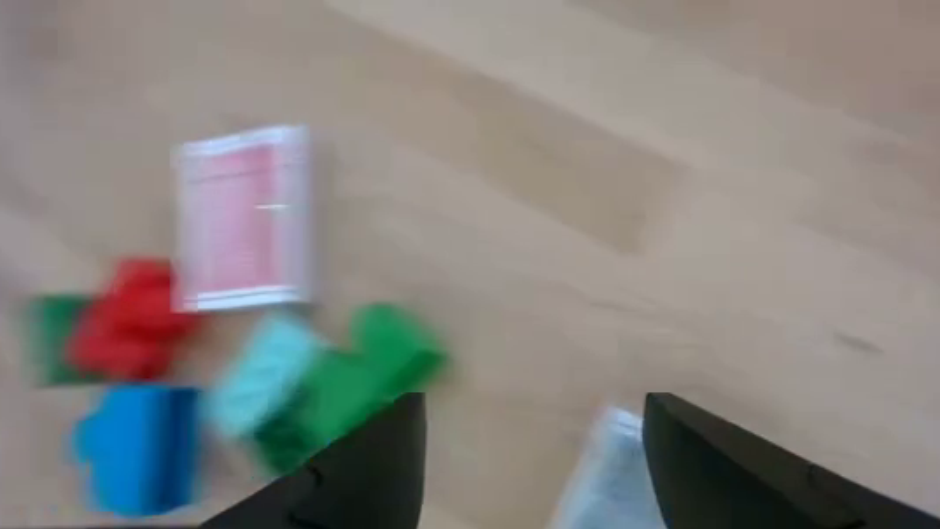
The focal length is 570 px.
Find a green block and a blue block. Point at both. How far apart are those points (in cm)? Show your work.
Green block: at (55, 309), depth ≈ 29.9 cm
Blue block: at (137, 437), depth ≈ 27.7 cm
Gap in the image plane ≈ 8.6 cm
Depth gap = 29.9 - 27.7 = 2.2 cm
Distance = √(gap in the image plane² + depth gap²) = √(8.6² + 2.2²) = 8.9 cm
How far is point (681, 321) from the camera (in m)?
0.240
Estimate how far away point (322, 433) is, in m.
0.250
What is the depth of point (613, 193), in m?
0.253
